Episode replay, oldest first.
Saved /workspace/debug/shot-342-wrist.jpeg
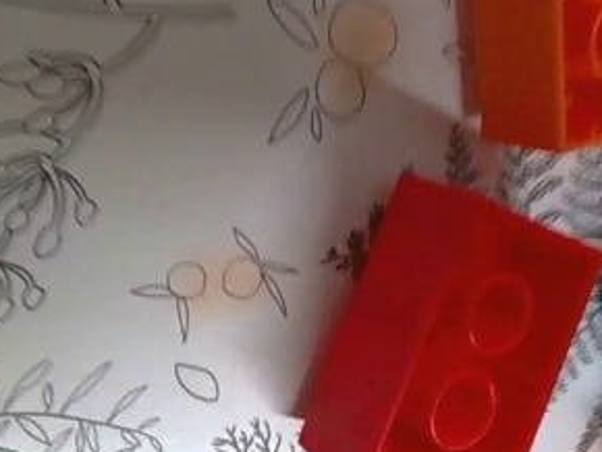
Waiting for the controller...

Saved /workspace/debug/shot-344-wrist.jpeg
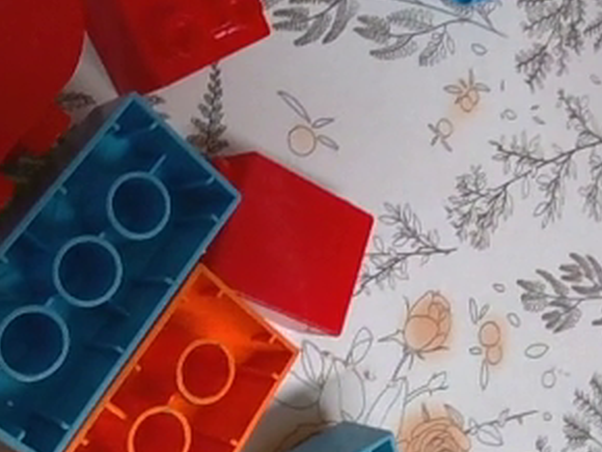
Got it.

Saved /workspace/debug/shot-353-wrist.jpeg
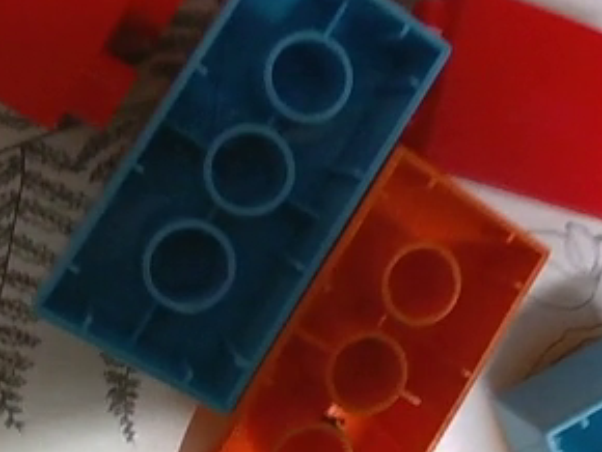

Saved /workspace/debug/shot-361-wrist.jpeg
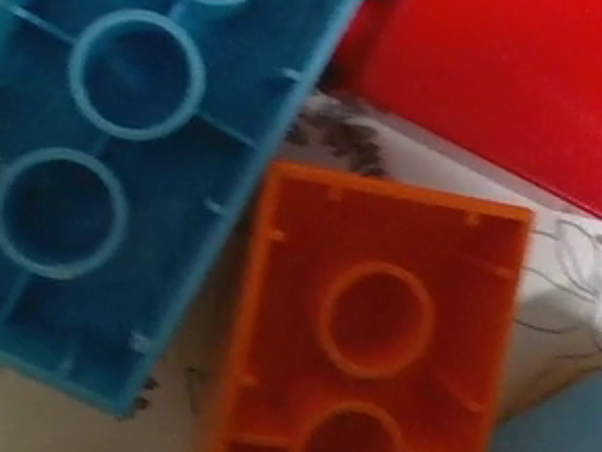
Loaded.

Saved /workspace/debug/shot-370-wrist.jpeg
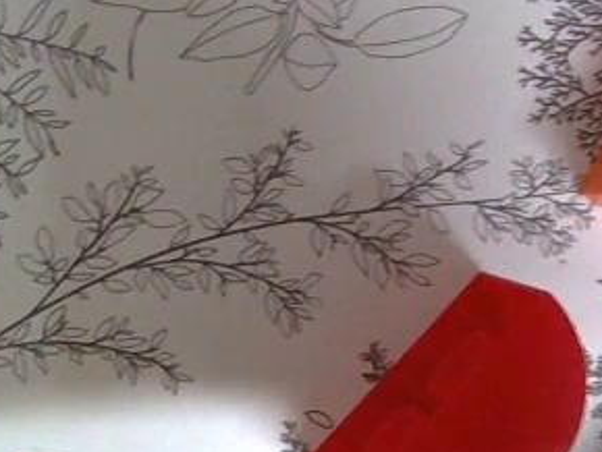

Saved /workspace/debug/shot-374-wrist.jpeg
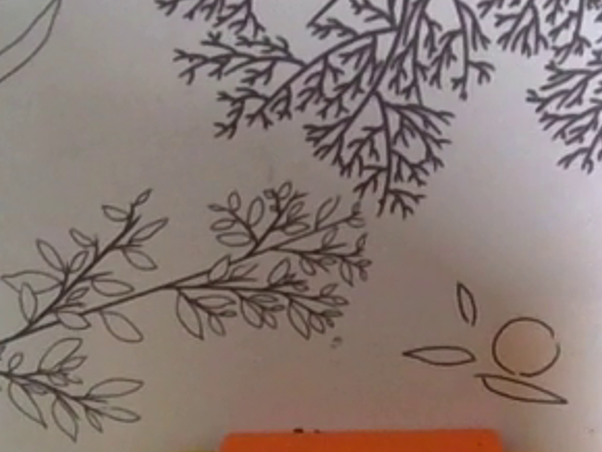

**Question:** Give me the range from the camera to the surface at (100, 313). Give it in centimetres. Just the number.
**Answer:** 9.4

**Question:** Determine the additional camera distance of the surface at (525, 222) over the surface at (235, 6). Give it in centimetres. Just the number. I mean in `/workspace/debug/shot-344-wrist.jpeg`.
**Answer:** 8.5

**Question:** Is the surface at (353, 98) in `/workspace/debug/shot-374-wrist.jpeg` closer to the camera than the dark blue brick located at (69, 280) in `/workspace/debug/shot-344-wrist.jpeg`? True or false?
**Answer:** True.

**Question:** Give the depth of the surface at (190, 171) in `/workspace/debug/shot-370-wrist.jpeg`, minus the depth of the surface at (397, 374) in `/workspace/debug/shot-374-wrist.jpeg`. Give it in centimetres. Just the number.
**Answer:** 4.8

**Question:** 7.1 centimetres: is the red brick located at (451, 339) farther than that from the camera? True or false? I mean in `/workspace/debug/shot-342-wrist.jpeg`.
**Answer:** True.

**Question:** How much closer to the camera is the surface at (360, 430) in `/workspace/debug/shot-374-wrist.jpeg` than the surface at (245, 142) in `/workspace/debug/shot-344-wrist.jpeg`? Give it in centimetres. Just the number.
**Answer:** 10.4

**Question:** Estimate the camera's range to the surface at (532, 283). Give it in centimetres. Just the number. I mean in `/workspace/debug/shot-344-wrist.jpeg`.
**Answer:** 25.8

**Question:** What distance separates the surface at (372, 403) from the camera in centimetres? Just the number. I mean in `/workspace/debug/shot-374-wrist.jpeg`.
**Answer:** 9.3

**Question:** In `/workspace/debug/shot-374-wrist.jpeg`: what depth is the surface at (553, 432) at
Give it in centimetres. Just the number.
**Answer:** 9.2

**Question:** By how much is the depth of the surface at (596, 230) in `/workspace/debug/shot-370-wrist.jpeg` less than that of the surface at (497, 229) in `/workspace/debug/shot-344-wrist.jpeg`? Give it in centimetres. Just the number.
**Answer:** 10.3

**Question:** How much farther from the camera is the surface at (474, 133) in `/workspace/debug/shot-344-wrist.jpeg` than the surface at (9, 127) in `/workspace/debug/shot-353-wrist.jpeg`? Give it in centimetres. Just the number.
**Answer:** 11.6

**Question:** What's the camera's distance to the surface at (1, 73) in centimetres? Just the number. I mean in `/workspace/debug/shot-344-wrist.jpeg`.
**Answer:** 13.5

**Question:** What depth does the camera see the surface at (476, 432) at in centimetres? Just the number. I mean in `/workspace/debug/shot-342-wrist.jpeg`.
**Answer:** 12.8

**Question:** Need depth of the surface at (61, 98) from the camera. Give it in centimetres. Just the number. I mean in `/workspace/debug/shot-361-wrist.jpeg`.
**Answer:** 9.1

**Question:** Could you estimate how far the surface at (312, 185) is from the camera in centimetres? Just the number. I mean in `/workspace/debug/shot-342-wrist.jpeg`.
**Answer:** 13.0

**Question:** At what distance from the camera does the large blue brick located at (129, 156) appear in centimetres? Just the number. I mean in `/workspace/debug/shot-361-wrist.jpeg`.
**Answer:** 9.2

